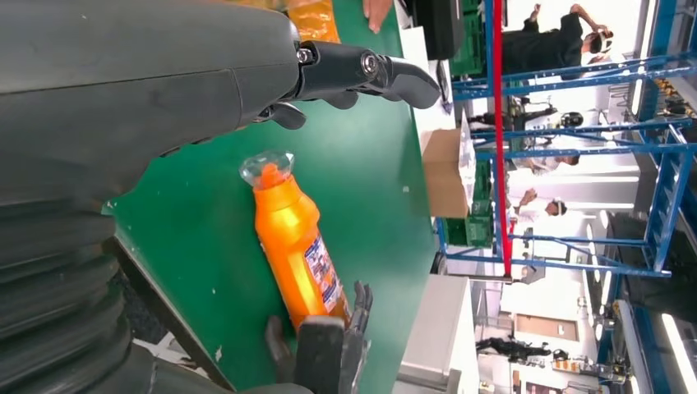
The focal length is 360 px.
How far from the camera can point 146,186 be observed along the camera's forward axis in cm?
30.1

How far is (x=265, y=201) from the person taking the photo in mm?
377
